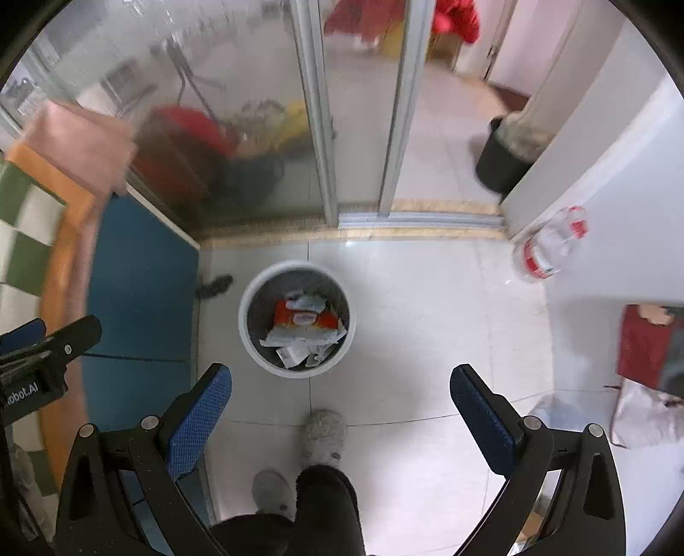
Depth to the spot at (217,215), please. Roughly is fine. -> 787 mm
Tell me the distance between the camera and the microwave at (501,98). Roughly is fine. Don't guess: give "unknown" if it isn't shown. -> unknown
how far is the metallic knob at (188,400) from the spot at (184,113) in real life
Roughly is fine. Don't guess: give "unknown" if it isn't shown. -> unknown
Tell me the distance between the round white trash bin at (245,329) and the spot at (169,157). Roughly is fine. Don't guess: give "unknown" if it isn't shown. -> 465 mm
